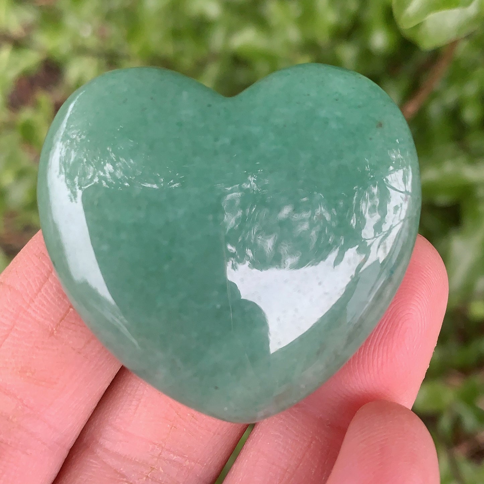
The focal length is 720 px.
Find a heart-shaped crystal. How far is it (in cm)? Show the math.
Position in the image: (230, 226)
Endpoints: (41, 215), (413, 238)
Size in pixels = √((413 - 41)² + (238 - 215)²) = 373 px
True size ≈ 4.5 cm
Depth = focal length × true size / size in pixels = 720 × 4.5 / 373 = 8.7 cm
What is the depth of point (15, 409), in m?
0.10
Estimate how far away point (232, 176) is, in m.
0.09
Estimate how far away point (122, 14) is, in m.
0.13
